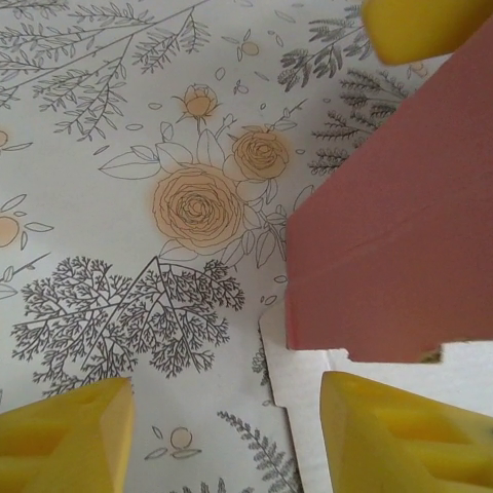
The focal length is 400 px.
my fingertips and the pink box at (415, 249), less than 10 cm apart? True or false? True
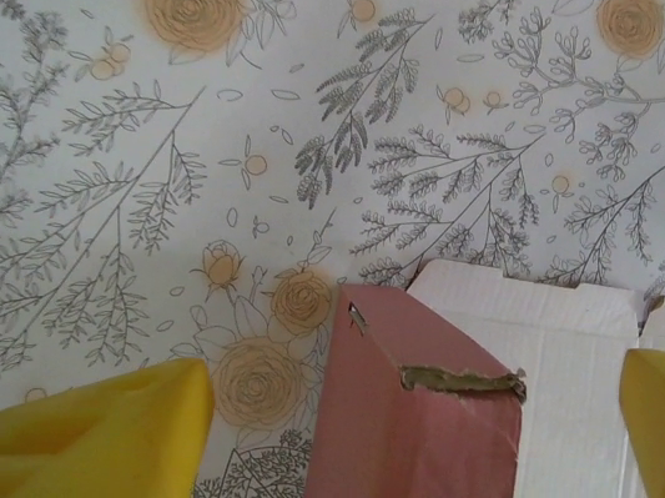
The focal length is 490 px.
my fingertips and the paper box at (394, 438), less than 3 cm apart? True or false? True
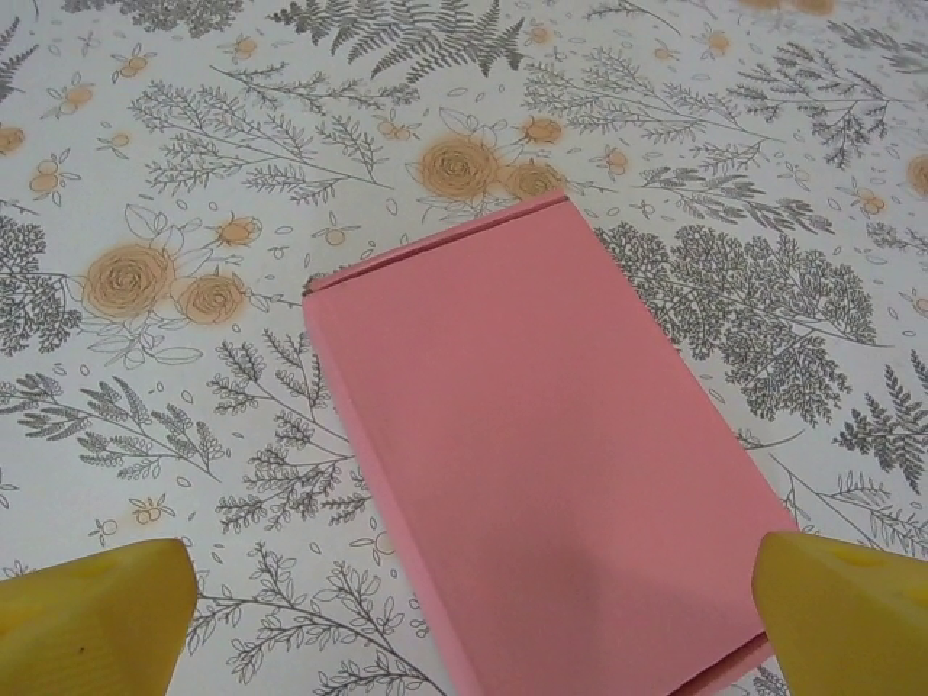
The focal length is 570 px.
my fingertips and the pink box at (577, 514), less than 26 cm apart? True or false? True
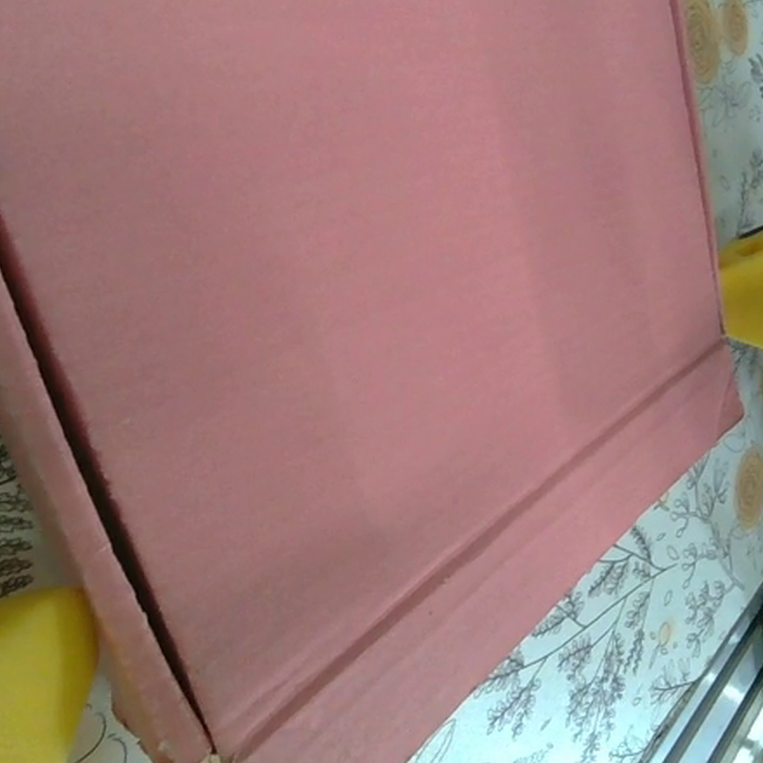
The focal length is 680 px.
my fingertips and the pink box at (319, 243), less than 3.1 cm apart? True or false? False
